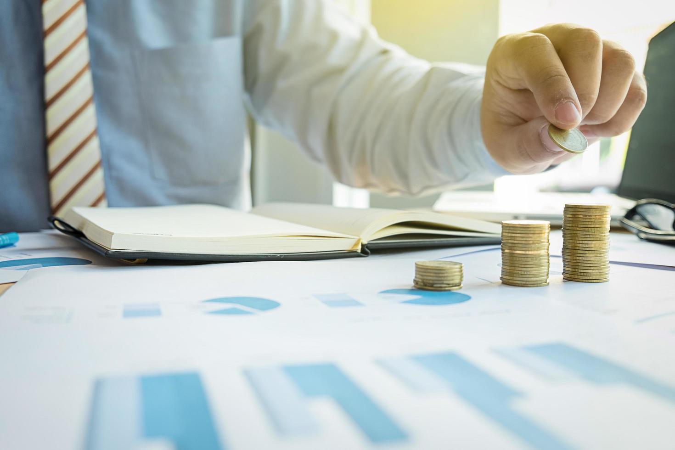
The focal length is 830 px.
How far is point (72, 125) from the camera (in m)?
0.79
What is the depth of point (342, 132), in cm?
82.1
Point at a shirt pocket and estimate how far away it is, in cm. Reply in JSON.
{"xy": [194, 110], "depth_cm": 82.0}
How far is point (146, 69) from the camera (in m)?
0.80
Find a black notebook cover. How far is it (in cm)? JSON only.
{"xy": [264, 256], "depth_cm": 46.7}
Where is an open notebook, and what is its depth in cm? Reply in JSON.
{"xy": [265, 230], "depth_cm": 48.1}
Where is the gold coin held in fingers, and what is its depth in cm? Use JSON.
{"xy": [568, 139], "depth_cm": 46.6}
